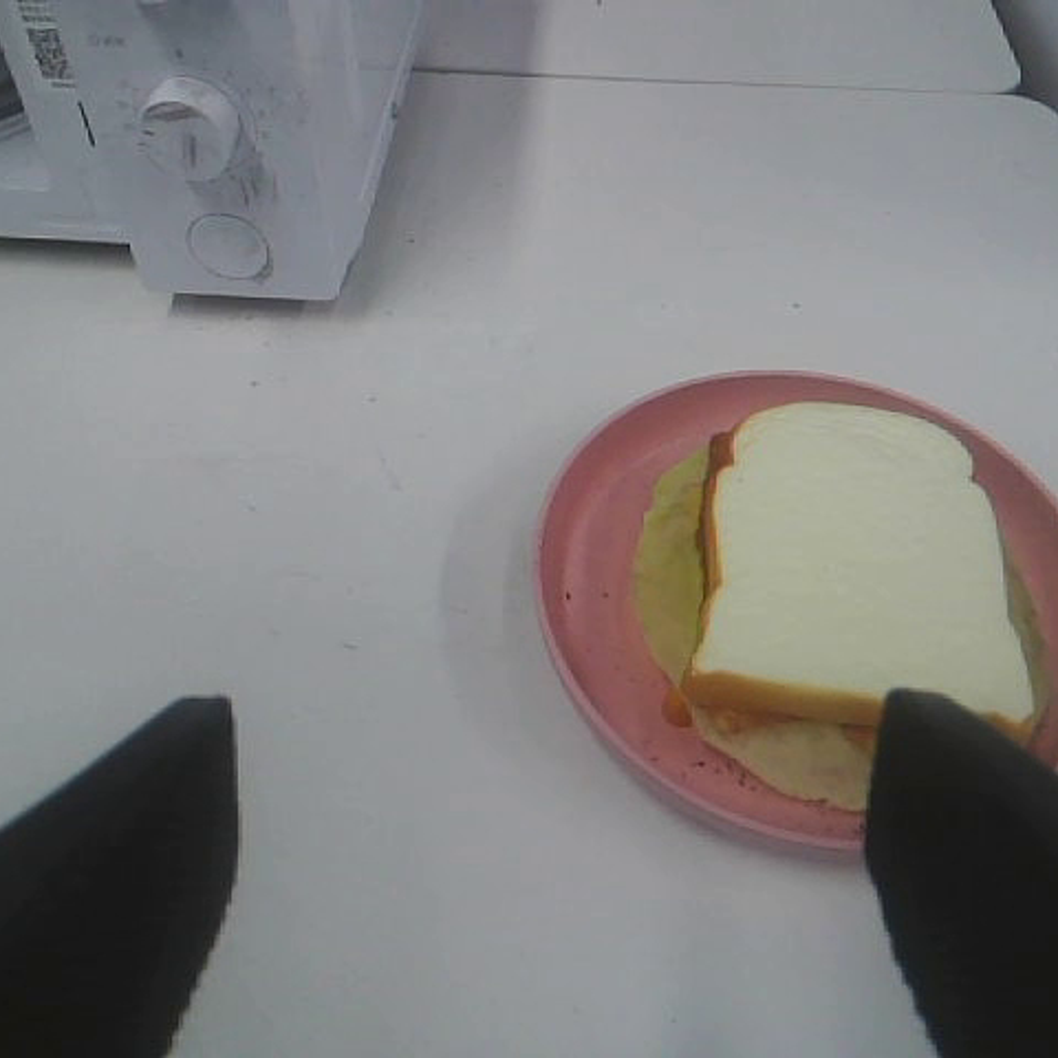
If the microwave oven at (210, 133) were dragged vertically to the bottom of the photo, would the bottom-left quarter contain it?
Yes.
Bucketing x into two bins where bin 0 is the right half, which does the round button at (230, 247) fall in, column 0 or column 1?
Column 1.
